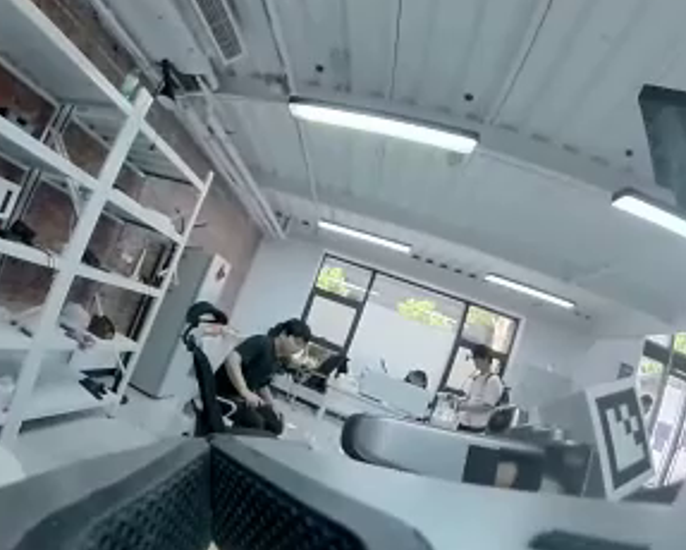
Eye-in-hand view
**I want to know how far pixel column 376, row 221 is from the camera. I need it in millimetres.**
about 4403 mm

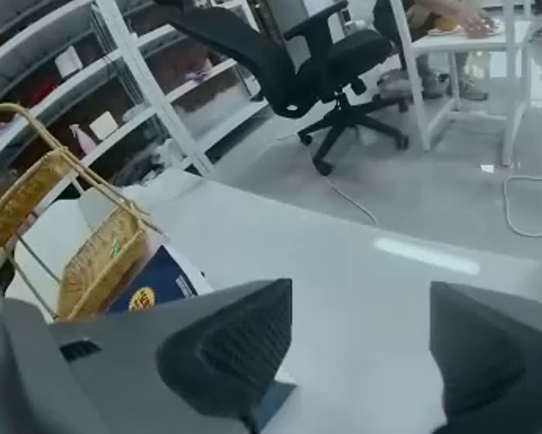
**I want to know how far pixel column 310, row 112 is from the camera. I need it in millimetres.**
about 1719 mm

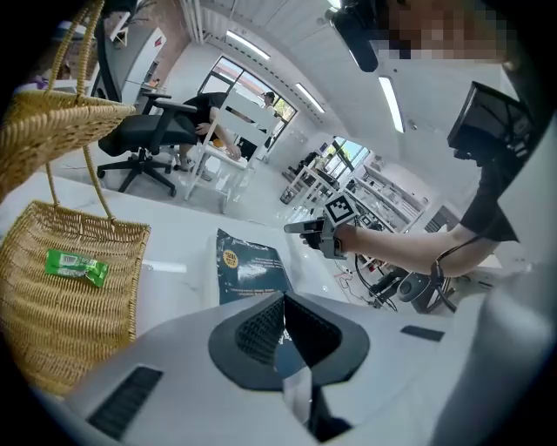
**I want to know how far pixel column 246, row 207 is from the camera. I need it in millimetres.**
about 1425 mm

